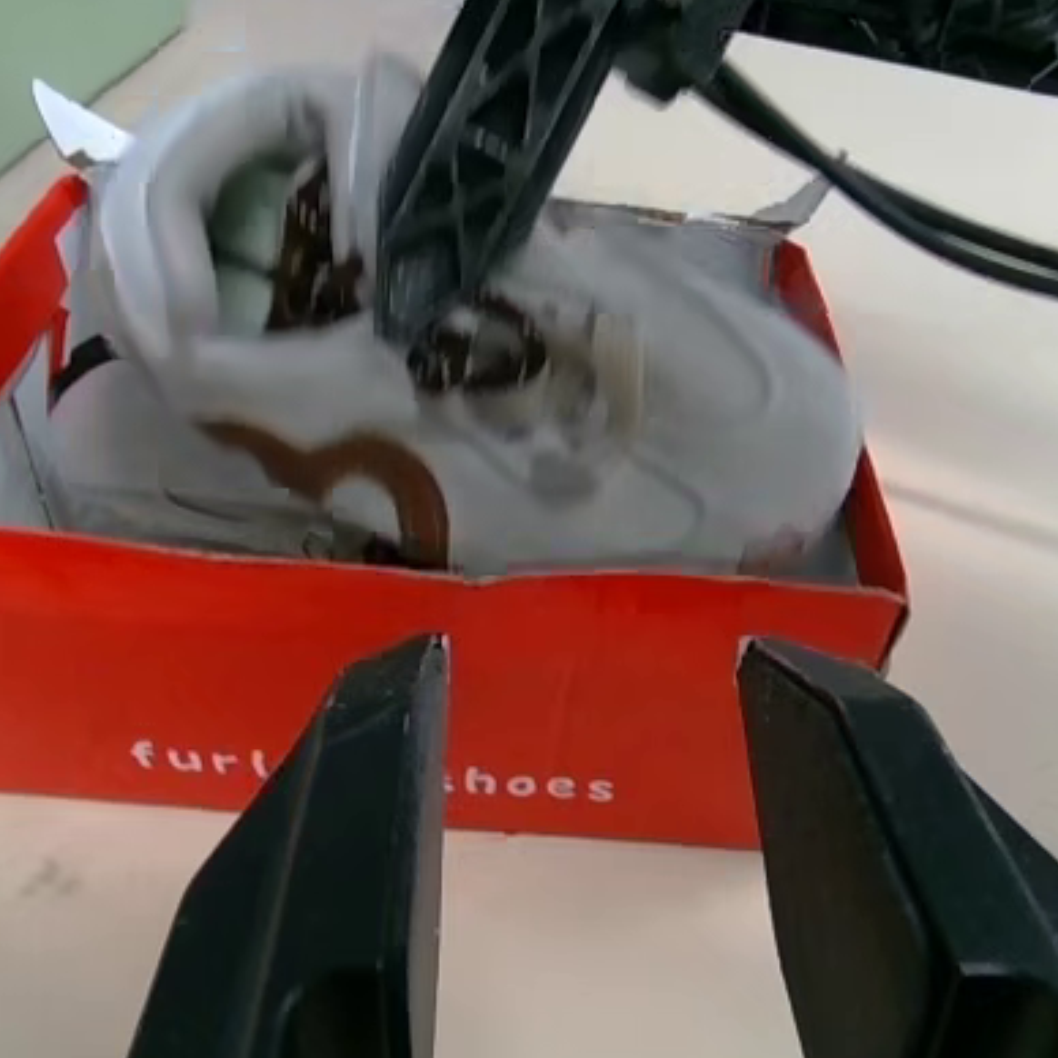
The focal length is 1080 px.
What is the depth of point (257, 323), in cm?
21.0
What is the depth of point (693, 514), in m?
0.205
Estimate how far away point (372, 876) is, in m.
0.066
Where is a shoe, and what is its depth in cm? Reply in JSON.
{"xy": [625, 413], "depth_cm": 20.1}
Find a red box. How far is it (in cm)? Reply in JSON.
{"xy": [55, 661], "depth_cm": 21.4}
